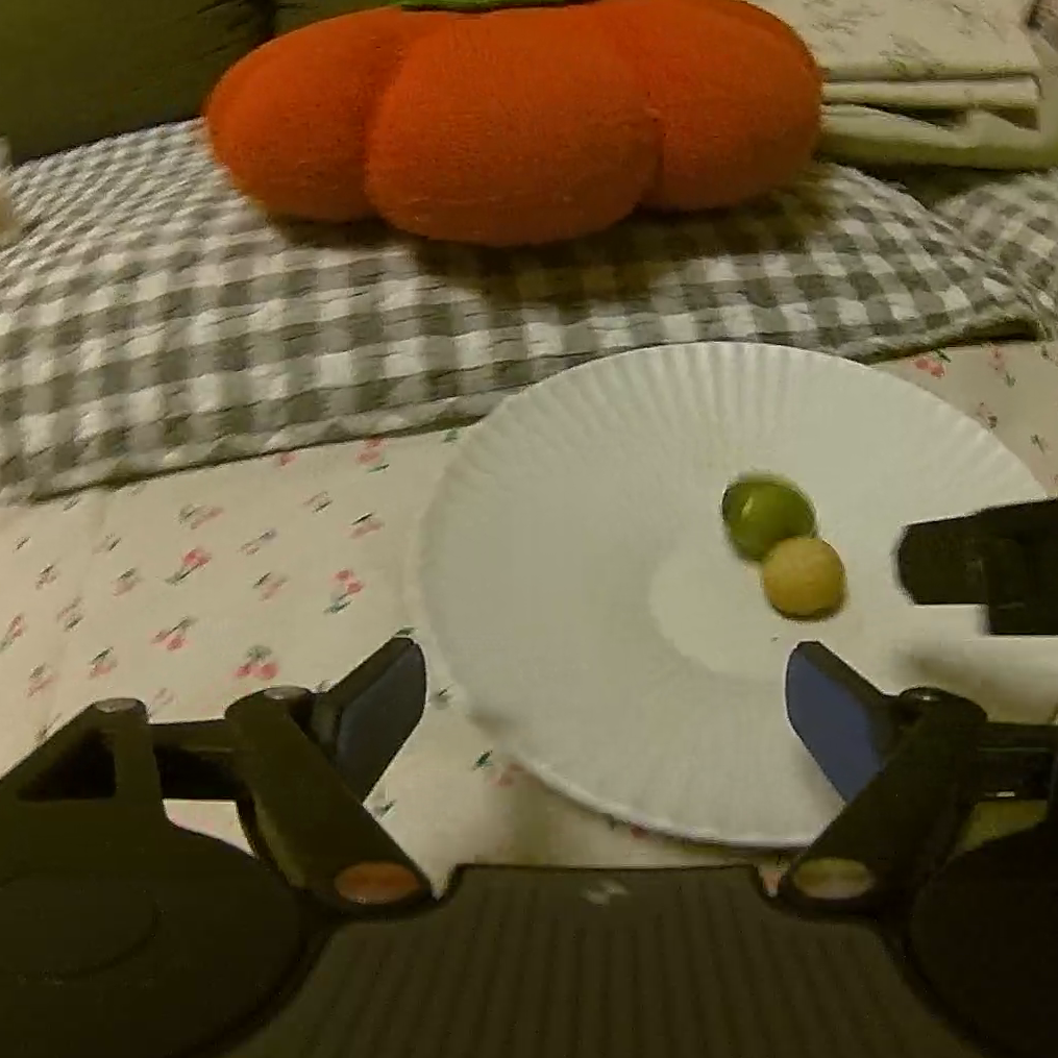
[request] Would a computed width ratio of the big orange pumpkin cushion located at (512, 125) over the yellowish fruit located at (802, 572) below one be a mistake?
(A) no
(B) yes
[reply] B
[request] When sorting by increasing size, is it an error if the yellowish fruit located at (802, 572) comes earlier than the big orange pumpkin cushion located at (512, 125)?
(A) no
(B) yes
[reply] A
